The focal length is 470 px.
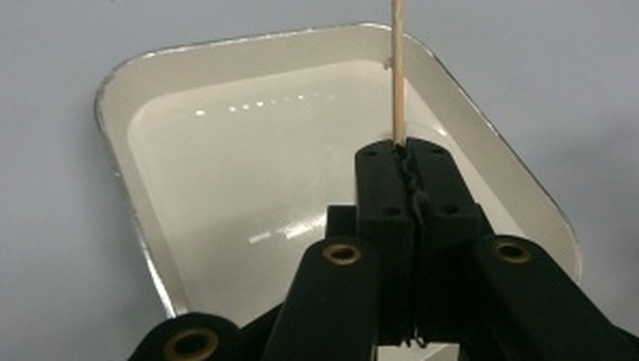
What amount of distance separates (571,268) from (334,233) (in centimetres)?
13.2

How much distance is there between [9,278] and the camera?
144mm

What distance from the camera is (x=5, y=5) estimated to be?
0.201 m

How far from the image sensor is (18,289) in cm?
14.3

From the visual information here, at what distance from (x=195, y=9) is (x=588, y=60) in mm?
247

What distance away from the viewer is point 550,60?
27.9cm

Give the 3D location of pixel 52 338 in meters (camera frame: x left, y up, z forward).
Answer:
(0.075, -0.044, 0.138)

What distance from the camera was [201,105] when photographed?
19.3cm

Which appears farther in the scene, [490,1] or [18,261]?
[490,1]

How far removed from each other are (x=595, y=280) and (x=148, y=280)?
178 millimetres

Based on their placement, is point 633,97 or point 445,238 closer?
point 445,238

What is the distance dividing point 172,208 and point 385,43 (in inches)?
5.17

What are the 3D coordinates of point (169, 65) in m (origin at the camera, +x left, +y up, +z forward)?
(0.058, 0.045, 0.184)

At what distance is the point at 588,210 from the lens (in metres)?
0.215

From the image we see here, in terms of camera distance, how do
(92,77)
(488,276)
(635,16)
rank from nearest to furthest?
(488,276) → (92,77) → (635,16)

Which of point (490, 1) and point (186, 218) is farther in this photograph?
point (490, 1)

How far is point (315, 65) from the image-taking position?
220 mm

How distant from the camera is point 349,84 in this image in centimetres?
22.1

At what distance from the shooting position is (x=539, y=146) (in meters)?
0.232

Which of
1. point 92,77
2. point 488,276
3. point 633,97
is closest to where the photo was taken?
point 488,276

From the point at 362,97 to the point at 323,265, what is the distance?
15.7 centimetres

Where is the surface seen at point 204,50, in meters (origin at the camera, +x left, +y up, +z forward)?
(0.046, 0.053, 0.189)

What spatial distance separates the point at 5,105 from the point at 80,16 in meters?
0.056
